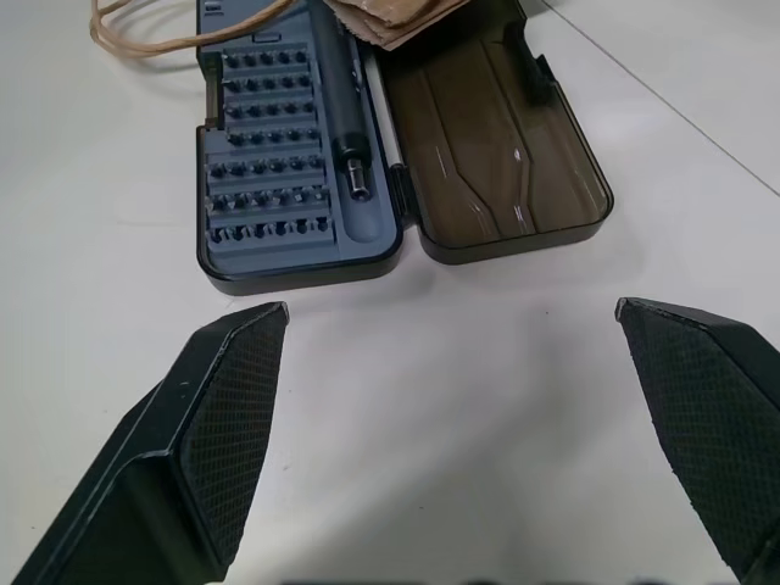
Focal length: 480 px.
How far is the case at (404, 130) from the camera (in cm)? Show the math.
Physical span: about 17.7 cm
Opposite edges: (198, 159), (570, 108)
Span in the image = sqrt((570 - 198)^2 + (159 - 108)^2) = 375 px
Distance = focal length * physical span / span in the image = 480 * 17.7 / 375 = 22.7 cm
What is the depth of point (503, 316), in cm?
19.3
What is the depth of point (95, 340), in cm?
17.6
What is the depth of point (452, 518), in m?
0.159
